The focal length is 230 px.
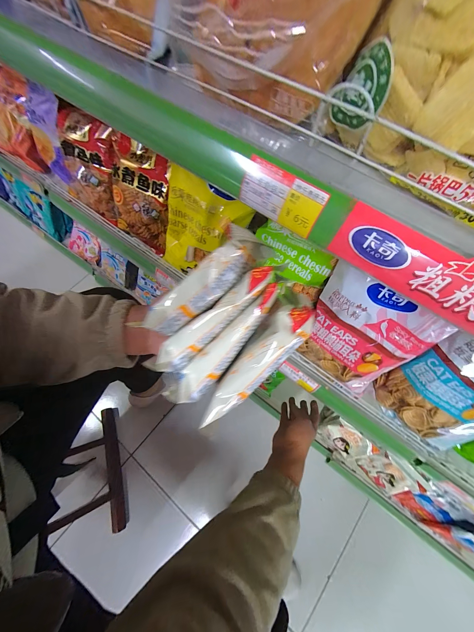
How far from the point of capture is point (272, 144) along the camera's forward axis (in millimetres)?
192

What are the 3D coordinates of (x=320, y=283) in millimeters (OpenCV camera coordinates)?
(121, -47, 335)

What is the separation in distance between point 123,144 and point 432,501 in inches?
36.18

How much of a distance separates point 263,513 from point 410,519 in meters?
0.483

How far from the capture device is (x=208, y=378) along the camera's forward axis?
17.5cm

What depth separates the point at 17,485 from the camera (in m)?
0.297

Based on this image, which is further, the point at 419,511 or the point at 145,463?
the point at 145,463

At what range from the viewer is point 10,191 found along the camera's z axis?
2.664ft

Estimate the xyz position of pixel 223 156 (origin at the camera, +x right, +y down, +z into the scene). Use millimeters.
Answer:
(-11, -134, 194)

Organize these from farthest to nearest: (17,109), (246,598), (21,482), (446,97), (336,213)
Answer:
(17,109), (21,482), (246,598), (336,213), (446,97)

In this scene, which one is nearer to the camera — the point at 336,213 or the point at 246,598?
the point at 336,213

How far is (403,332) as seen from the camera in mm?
258

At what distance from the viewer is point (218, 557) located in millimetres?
252

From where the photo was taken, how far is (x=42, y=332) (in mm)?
269

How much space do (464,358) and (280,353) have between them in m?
0.254

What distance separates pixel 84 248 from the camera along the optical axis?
0.759 meters

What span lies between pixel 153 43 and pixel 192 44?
60mm

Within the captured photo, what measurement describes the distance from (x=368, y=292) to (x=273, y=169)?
15.9 cm

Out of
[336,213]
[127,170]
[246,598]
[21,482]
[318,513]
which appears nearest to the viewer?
[336,213]

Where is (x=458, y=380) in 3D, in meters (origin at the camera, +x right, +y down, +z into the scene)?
(0.261, 0.076, 0.273)

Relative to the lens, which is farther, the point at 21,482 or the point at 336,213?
the point at 21,482

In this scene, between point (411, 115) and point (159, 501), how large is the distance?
87.1cm

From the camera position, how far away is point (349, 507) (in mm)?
637
